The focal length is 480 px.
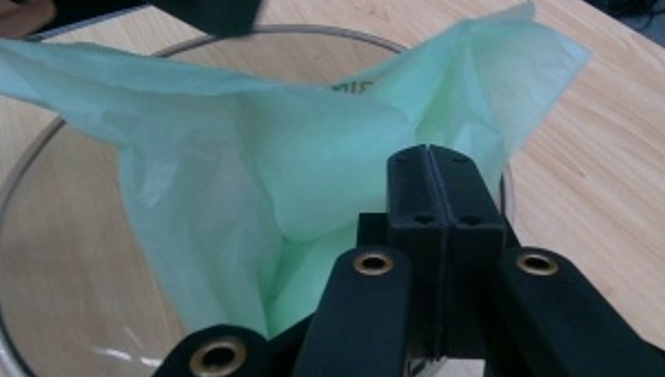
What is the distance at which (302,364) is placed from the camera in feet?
0.178

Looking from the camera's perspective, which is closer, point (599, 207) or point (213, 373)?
point (213, 373)

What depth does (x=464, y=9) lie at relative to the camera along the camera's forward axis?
0.485 m

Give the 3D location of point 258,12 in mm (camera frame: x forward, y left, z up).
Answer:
(133, 20, 49)

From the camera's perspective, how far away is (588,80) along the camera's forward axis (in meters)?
0.407

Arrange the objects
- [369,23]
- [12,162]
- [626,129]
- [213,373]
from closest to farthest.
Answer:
1. [213,373]
2. [626,129]
3. [12,162]
4. [369,23]

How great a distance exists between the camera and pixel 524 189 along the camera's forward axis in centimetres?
34.1

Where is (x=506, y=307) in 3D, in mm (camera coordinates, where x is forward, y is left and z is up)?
(67, -25, -17)

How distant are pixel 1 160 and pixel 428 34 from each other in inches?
14.98

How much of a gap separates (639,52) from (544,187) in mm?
208

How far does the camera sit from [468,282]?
80mm

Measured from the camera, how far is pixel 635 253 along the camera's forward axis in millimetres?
303

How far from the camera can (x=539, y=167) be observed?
35.3 centimetres

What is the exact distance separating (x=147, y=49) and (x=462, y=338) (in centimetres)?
47.1

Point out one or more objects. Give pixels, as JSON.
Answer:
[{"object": "bag", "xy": [275, 143]}]

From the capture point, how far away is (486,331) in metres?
0.078

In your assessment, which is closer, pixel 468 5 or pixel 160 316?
pixel 160 316

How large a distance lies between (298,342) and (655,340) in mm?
288
